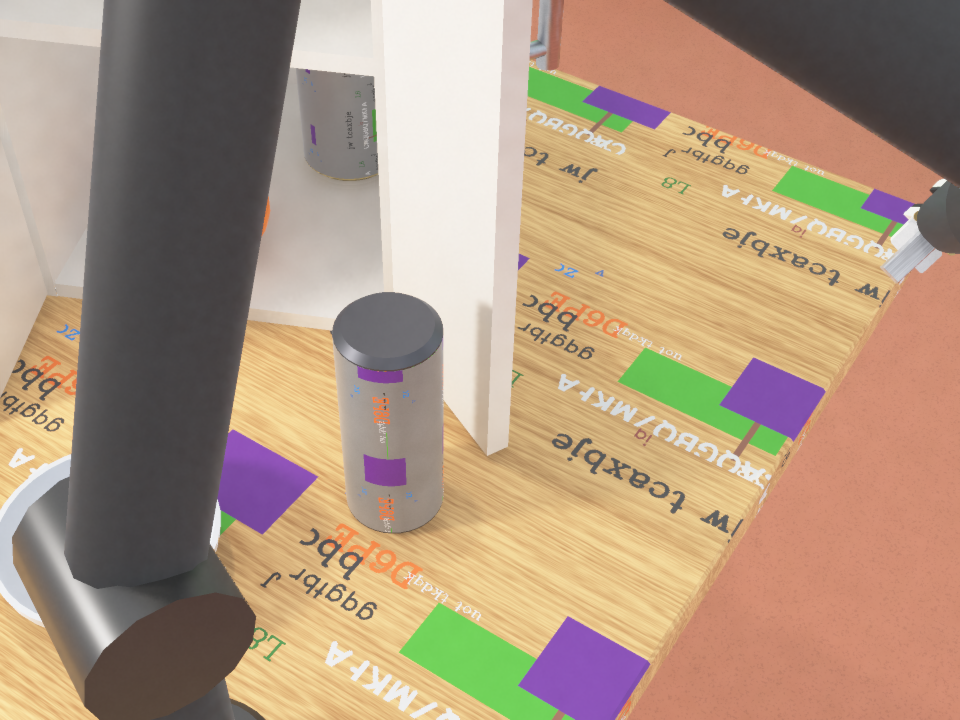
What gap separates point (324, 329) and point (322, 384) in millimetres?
47

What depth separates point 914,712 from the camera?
58.50 inches

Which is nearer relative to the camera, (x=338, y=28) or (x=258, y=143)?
(x=258, y=143)

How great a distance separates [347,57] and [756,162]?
38.2 cm

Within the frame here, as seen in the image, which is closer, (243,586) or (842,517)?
(243,586)

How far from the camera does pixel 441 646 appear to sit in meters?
0.637

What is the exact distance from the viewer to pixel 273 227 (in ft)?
2.769

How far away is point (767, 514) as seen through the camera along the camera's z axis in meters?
1.684

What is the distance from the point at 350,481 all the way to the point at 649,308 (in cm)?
24.8

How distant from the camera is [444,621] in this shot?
2.125 ft

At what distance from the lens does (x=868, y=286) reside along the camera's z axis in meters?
0.831

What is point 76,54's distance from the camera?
2.599 feet

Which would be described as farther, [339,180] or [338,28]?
[339,180]

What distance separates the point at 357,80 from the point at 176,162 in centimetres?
51.4

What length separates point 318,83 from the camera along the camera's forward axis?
82.3 cm

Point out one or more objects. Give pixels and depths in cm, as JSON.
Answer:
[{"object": "can", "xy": [391, 409], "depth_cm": 60.9}]

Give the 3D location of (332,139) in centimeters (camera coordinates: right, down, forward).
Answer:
(-9.8, -14.7, 85.1)

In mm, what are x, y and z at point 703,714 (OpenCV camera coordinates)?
(259, 411, 1479)
